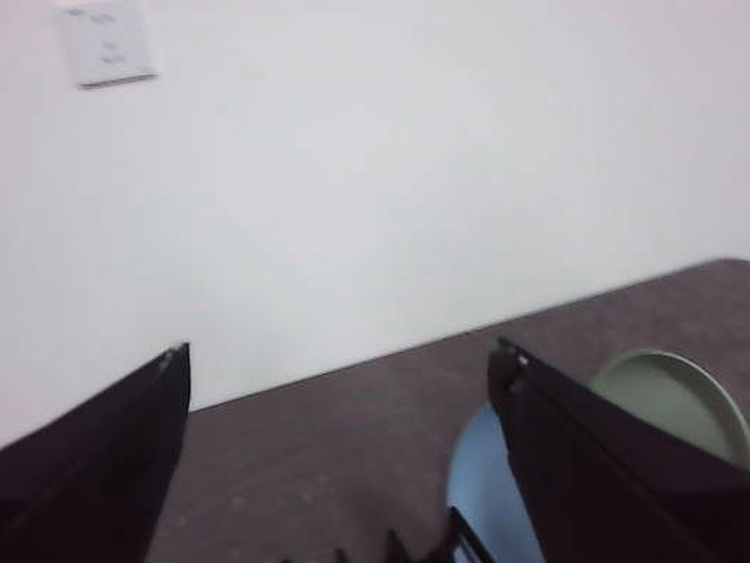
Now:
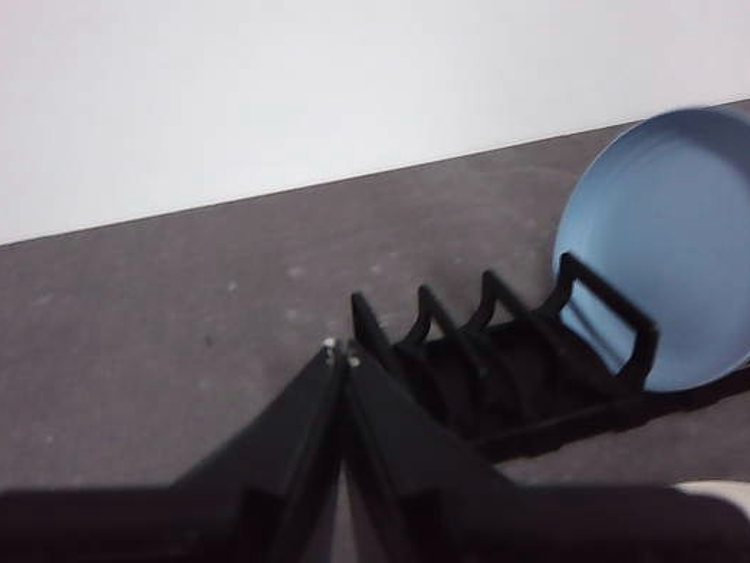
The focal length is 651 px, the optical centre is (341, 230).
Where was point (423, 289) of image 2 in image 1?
[339, 551]
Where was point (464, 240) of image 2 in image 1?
[382, 460]
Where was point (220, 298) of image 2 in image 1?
[173, 536]
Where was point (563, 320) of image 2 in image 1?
[455, 560]
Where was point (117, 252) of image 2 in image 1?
hidden
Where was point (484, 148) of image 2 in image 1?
[402, 348]
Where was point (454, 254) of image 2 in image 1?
[373, 478]
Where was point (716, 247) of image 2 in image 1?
hidden
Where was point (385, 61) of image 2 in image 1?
[312, 289]
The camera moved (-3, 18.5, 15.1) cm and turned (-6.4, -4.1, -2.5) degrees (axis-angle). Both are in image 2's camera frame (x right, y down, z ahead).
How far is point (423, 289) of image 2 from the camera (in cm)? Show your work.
Match in image 1: (339, 551)
Lens distortion: small
Without the rotation = (339, 551) rotated by (6.4, 4.1, 2.5) degrees = (373, 466)
Shift in y = 466 - 289 = 177 px
Pixels from centre = 466 - 230 = 236 px
Depth = (focal length * move down - pixels from centre * move ahead) / shift = (651 * 18.5 - 236 * 15.1) / 177 = (12043.5 - 3563.6) / 177 = 8479.9 / 177 = 47.9 cm
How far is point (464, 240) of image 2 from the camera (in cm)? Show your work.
Match in image 1: (382, 460)
Lens distortion: small
Without the rotation = (382, 460) rotated by (6.4, 4.1, 2.5) degrees = (419, 385)
Shift in y = 385 - 240 = 145 px
Pixels from centre = 385 - 230 = 155 px
Depth = (focal length * move down - pixels from centre * move ahead) / shift = (651 * 18.5 - 155 * 15.1) / 145 = (12043.5 - 2340.5) / 145 = 9703 / 145 = 66.9 cm
